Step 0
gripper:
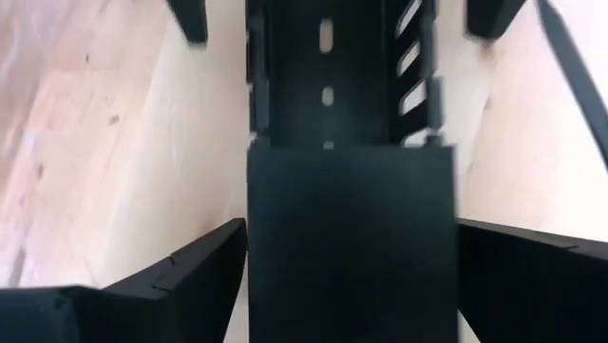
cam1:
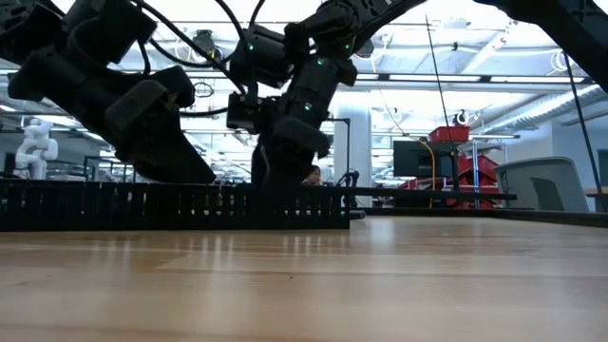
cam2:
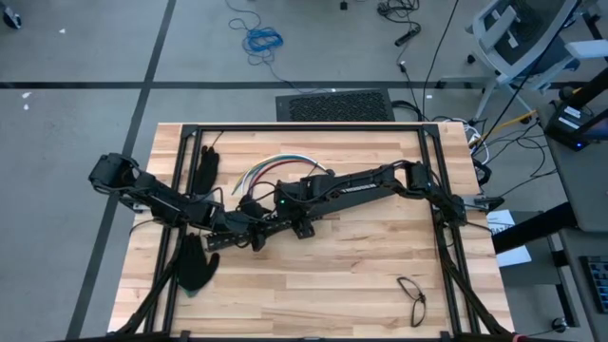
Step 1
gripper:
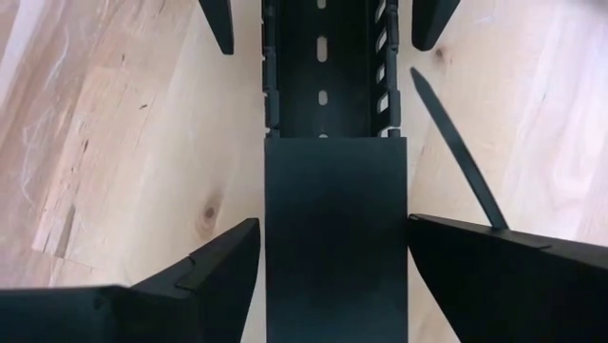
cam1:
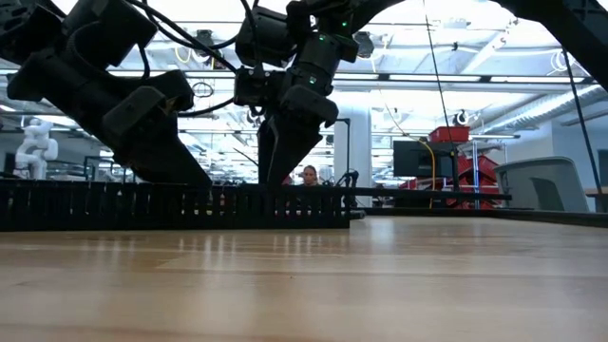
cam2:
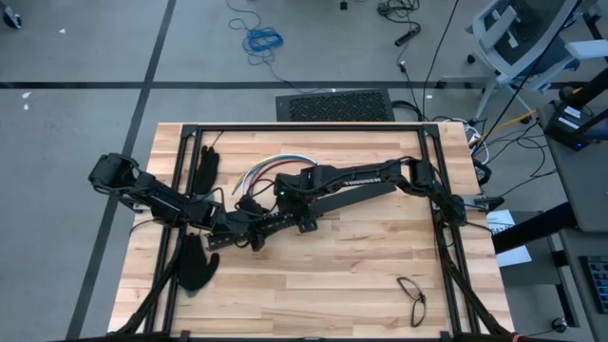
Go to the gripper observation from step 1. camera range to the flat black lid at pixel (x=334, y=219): 10.4 cm
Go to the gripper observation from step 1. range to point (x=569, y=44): 15.7 cm
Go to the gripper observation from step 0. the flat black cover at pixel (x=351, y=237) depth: 7.2 cm
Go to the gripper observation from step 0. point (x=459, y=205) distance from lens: 12.3 cm
